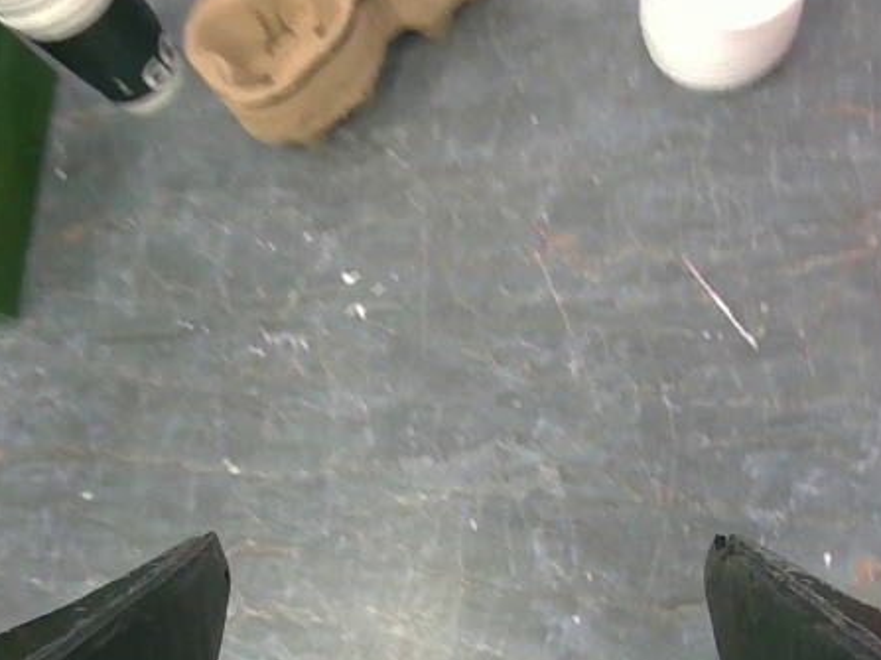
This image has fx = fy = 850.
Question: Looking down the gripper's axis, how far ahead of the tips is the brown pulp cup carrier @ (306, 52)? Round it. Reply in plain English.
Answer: In the pointing direction, the distance still to close between the jaws and the brown pulp cup carrier @ (306, 52) is 16 inches.

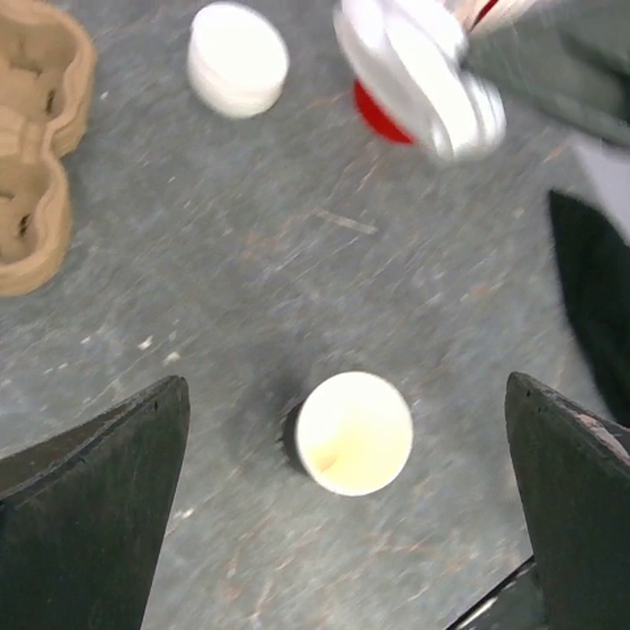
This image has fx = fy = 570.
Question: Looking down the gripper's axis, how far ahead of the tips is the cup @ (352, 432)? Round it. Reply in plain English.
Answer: In the pointing direction, the distance still to close between the jaws and the cup @ (352, 432) is 5 inches.

